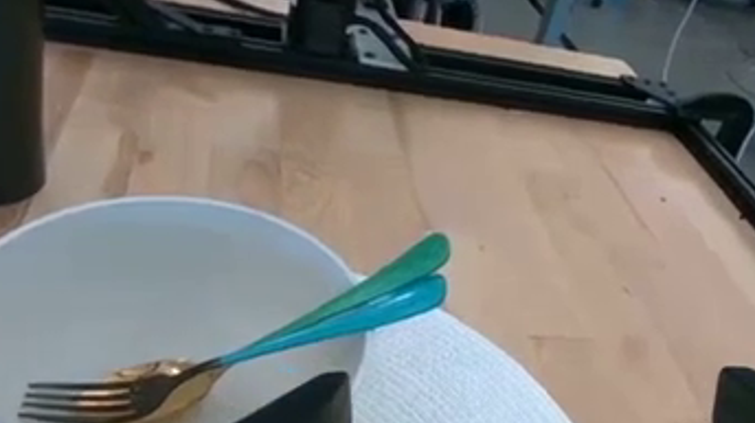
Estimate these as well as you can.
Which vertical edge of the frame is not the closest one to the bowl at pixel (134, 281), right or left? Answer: right
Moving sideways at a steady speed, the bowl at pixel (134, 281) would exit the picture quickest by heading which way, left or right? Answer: left
